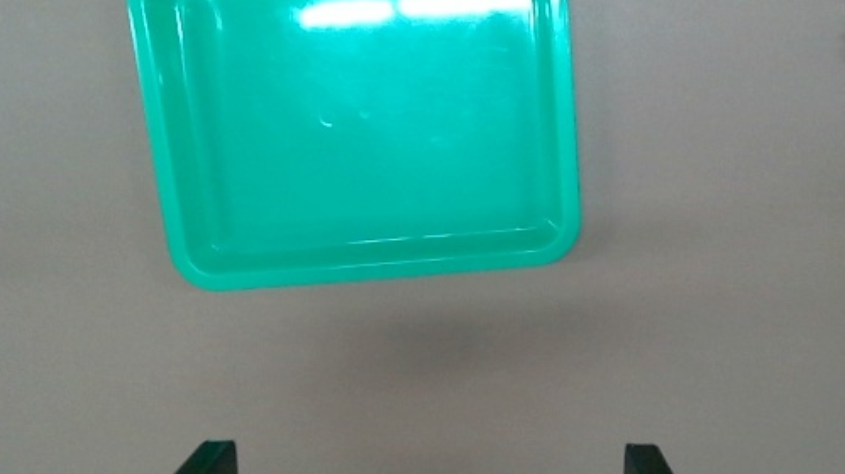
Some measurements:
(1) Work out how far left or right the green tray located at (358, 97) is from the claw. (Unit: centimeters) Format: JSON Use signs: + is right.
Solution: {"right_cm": -8.4}
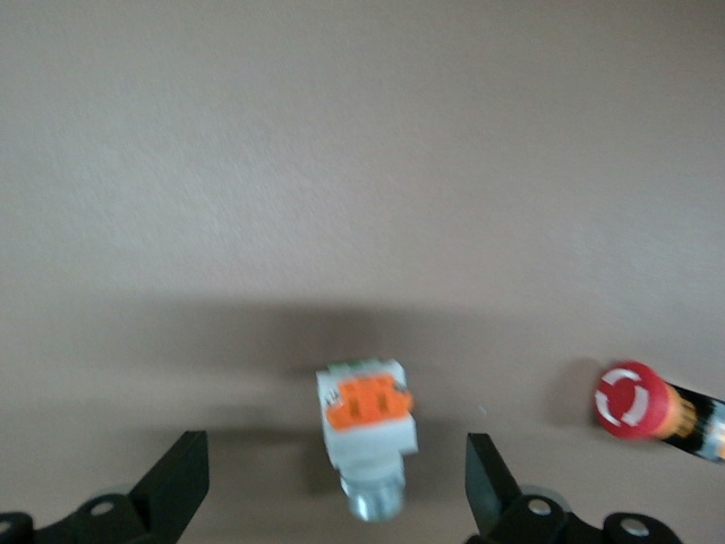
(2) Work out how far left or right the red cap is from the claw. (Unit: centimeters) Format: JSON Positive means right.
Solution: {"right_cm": 14.0}
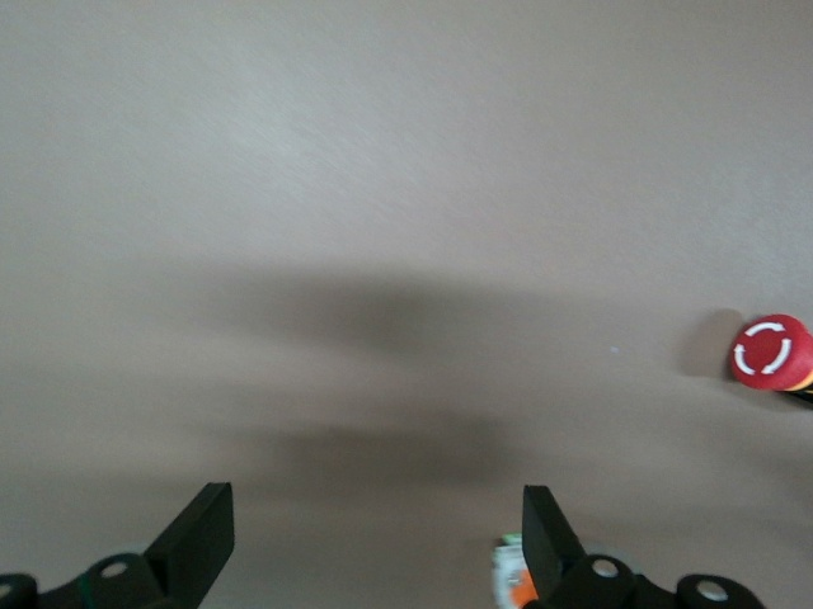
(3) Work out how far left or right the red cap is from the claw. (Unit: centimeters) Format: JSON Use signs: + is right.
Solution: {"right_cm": 18.1}
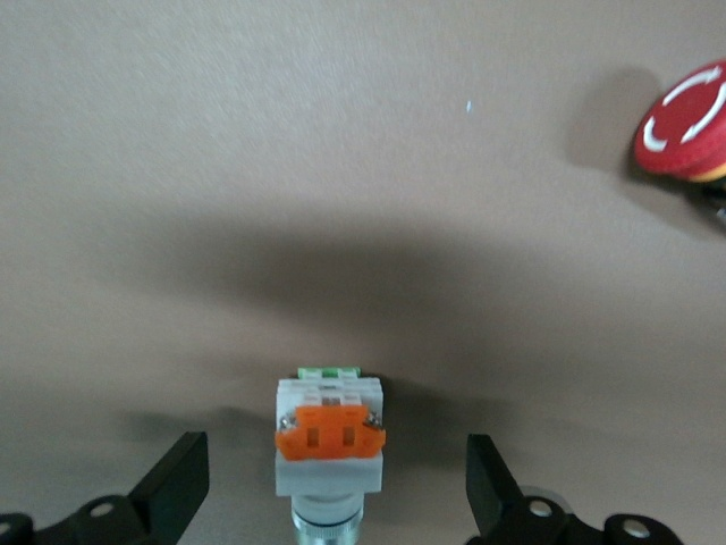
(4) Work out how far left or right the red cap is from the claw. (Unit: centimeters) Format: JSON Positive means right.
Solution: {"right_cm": 11.1}
